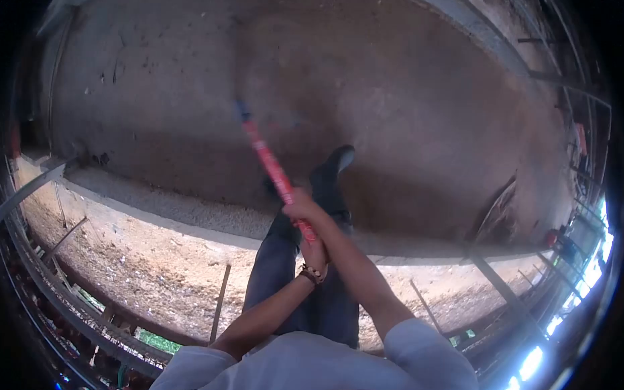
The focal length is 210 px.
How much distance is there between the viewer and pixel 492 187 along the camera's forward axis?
3.897 ft

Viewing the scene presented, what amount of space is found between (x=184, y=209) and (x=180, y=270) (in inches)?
25.67

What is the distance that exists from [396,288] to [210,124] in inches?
70.16

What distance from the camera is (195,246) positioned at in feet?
3.784

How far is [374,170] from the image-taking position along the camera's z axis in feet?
3.511

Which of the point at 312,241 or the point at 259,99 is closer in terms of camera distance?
the point at 312,241

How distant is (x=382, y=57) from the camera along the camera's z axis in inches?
31.88

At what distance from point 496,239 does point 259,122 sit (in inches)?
87.47

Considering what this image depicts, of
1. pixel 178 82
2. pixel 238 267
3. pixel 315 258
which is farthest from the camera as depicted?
pixel 238 267

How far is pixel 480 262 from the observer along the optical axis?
47.57 inches

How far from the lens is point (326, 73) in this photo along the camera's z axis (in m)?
0.877

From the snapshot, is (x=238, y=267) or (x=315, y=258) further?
(x=238, y=267)

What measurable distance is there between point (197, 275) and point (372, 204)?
127.5 centimetres

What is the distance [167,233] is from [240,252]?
528 millimetres

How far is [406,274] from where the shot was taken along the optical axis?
1460mm

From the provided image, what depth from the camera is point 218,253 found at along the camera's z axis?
1.192m

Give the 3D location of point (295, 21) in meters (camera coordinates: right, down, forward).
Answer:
(-0.074, -0.827, 0.728)

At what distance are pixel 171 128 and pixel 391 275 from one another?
5.842 feet

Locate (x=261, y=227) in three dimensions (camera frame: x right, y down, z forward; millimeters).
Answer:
(-249, 160, 987)

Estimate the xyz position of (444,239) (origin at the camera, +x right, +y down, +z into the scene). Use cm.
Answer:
(100.2, 34.1, 129.5)

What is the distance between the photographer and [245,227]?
3.133ft

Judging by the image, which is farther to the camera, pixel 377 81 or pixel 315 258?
pixel 377 81

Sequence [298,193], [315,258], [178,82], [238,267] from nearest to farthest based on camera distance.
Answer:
[315,258]
[298,193]
[178,82]
[238,267]
